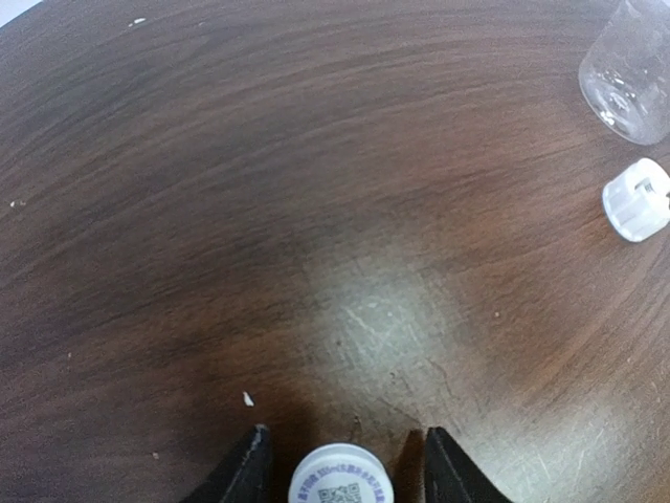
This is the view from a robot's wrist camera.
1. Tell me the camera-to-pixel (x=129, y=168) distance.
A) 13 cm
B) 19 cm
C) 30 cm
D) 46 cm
A
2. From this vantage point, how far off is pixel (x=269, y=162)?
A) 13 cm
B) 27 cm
A
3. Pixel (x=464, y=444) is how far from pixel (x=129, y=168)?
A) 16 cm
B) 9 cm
A
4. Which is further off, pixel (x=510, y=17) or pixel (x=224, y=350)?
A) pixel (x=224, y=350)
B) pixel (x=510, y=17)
B
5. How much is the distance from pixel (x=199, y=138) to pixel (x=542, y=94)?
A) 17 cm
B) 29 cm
A
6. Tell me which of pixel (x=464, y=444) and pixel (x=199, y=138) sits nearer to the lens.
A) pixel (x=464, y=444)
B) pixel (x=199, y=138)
A
